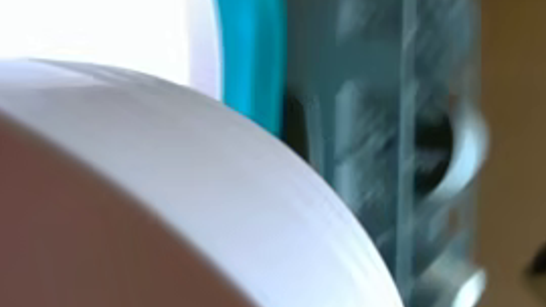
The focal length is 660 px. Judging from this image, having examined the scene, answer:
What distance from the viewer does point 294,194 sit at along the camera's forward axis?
0.087 meters

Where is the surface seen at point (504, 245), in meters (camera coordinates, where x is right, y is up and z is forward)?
(0.386, -0.153, 1.047)

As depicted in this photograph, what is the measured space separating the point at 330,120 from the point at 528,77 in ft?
2.225

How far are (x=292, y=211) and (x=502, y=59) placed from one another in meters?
1.054

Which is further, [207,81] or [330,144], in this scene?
[330,144]

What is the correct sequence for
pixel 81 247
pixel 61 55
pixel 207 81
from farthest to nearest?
pixel 207 81, pixel 61 55, pixel 81 247

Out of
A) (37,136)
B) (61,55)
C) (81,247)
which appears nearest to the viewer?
(37,136)

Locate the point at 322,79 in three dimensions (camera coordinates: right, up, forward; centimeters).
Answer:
(3.7, 5.3, 48.1)

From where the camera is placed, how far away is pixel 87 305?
10.4cm

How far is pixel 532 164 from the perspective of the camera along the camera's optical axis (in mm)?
1032

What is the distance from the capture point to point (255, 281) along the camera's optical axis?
0.064m

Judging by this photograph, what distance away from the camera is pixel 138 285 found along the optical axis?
101 mm

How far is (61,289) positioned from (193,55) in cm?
26.6

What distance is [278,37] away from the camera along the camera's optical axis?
1.522ft

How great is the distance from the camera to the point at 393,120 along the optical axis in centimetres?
46.9

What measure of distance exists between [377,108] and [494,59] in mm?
667

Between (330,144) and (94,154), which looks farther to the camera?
(330,144)

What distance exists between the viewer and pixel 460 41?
37.21 inches

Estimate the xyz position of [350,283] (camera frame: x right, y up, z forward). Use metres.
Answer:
(0.010, -0.016, 0.080)

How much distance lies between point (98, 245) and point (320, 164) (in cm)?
38.7

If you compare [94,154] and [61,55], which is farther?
[61,55]

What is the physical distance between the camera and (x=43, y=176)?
0.322 feet

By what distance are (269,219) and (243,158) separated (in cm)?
1.2
